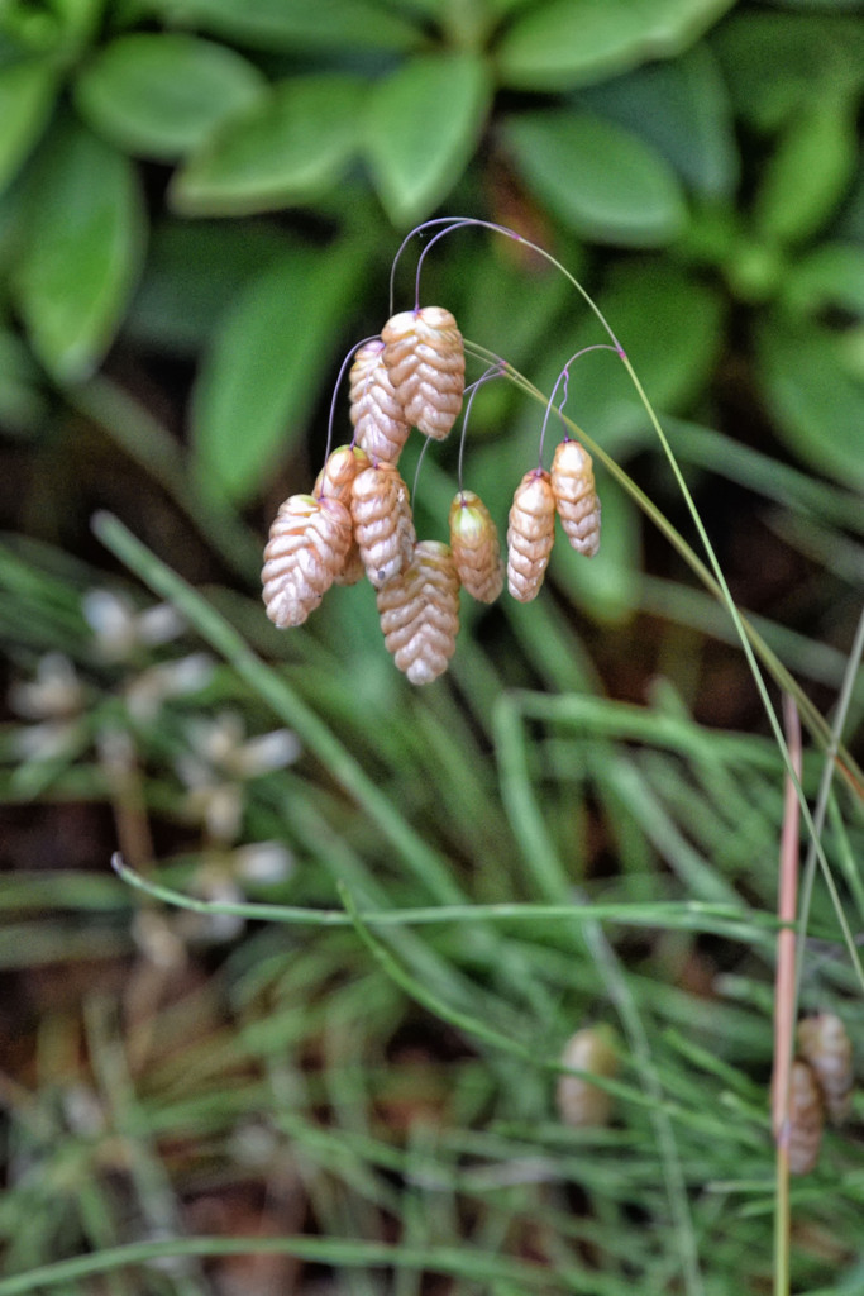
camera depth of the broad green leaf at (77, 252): 27.2 centimeters
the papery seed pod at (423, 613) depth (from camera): 17.2 centimeters
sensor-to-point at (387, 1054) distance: 27.6 centimeters
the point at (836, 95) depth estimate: 27.1 centimeters
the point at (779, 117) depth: 27.7 centimeters
